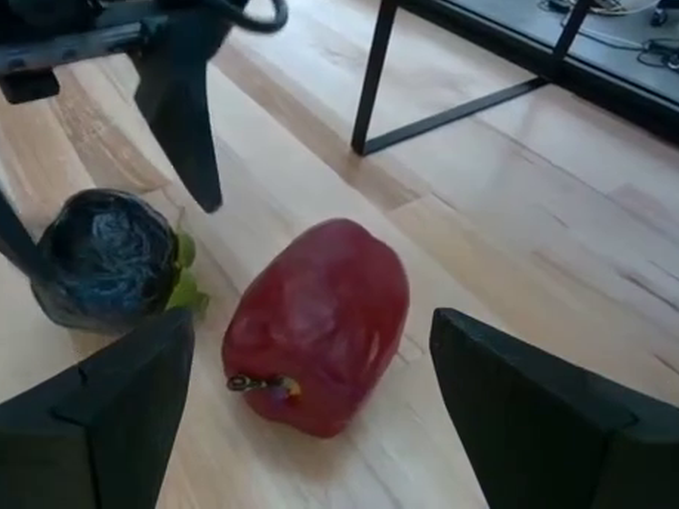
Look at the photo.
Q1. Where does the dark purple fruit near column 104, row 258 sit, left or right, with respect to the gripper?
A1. Left, I think.

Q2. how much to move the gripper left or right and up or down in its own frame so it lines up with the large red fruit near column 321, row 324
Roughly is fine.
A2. It's 6 mm right and 24 mm down in the gripper's frame.

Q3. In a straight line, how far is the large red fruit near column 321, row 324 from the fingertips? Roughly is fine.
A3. approx 50 mm

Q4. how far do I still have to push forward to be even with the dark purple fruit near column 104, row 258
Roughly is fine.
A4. Around 71 mm forward.

